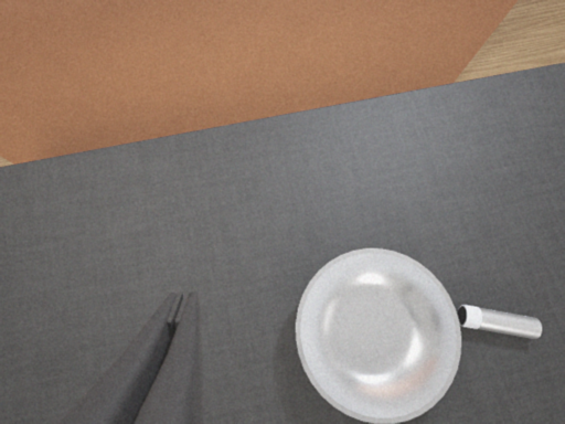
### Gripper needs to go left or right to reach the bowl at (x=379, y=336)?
right

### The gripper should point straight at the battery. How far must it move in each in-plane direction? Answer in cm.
18.0 to the right; 8.2 down

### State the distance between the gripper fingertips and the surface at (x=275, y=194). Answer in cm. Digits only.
15.5

